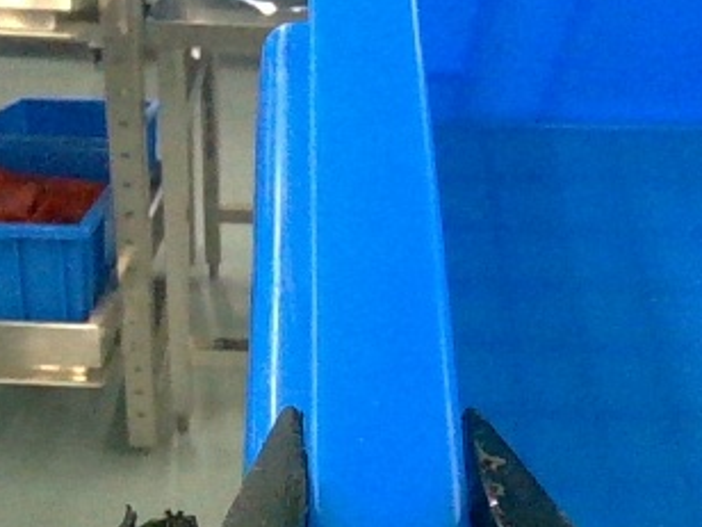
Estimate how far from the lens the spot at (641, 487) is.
10.1 in
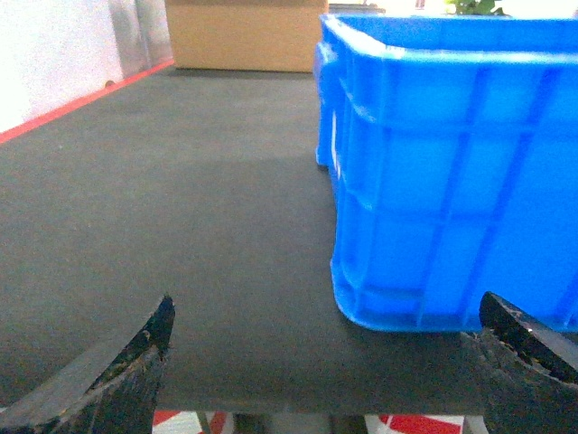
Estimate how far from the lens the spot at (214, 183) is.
16.7 in
